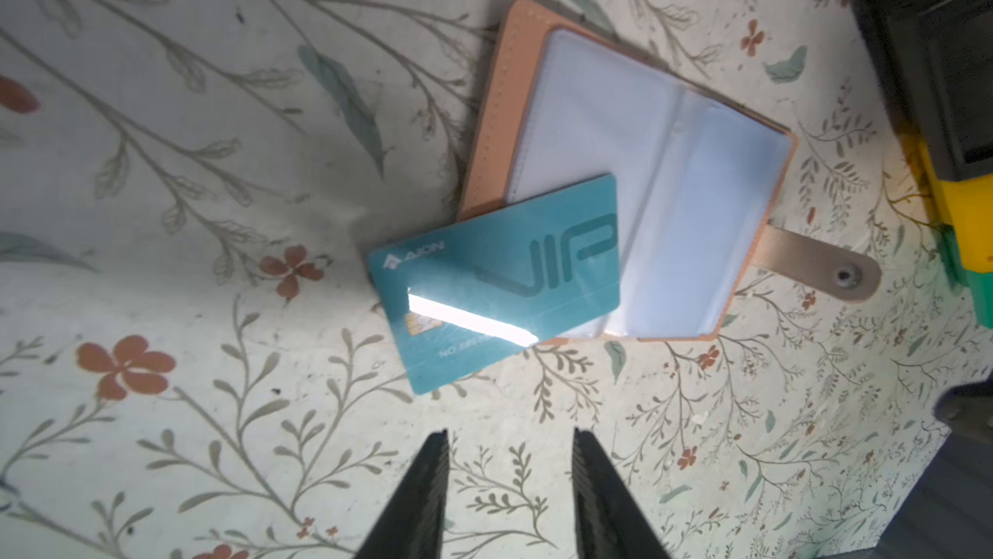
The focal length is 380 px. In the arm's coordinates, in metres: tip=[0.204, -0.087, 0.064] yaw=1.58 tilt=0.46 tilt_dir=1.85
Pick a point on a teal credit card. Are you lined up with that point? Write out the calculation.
Teal credit card: at (487, 285)
Going straight down, the gripper lands at: (454, 351)
Gap right in the picture ~ 0.011 m
Gap up in the picture ~ 0.023 m
Picture right, in the arm's axes = (cos(yaw), sin(yaw)) = (cos(1.58), sin(1.58)) = (-0.009, 1.000)
Picture up, in the arm's axes = (-sin(yaw), cos(yaw)) = (-1.000, -0.009)
Move = gap right * picture right + gap up * picture up = 0.011 * (-0.009, 1.000) + 0.023 * (-1.000, -0.009) = (-0.023, 0.011) m
Goal = tip + move = (0.204, -0.087) + (-0.023, 0.011) = (0.181, -0.076) m
Length of the move = sqrt((-0.023)**2 + 0.011**2) = 0.025 m
Lined up (within 0.02 m)? 0.025 >= 0.02, so no
